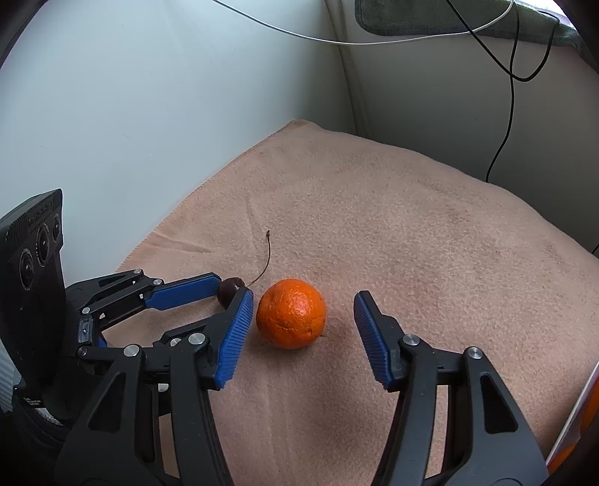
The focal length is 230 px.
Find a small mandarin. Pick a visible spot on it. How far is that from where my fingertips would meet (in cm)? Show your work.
Where the fingertips would meet: at (303, 299), depth ≈ 12.9 cm
Small mandarin: at (291, 313), depth ≈ 11.0 cm
Ahead = object depth − fingertip depth = 11.0 − 12.9 = -1.9 cm
Right of the fingertips ≈ -0.6 cm
Down from the fingertips ≈ 0.2 cm
Straight-line distance = √(ahead² + right² + down²) = √((-1.9)² + (-0.6)² + 0.2²) = 2.0 cm
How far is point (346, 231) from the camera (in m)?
0.168
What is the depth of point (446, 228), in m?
0.144
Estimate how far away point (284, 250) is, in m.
0.174
